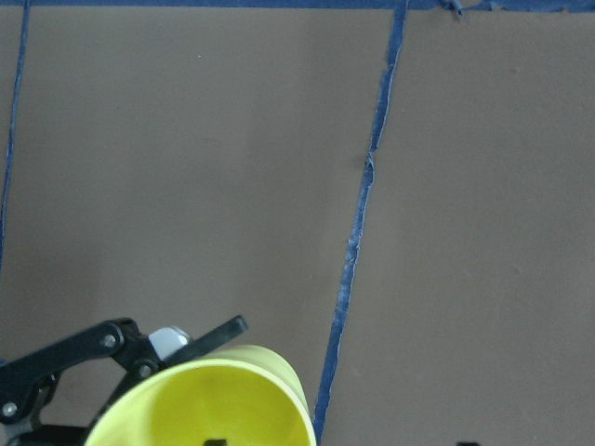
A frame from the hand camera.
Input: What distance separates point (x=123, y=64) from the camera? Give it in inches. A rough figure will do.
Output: 16
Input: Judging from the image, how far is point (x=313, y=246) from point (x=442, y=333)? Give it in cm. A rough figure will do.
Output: 11
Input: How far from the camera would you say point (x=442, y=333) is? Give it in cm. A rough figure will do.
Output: 30
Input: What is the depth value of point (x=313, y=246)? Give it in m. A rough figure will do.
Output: 0.33
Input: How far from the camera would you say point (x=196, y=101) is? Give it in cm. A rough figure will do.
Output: 37
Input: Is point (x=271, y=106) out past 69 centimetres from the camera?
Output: No.
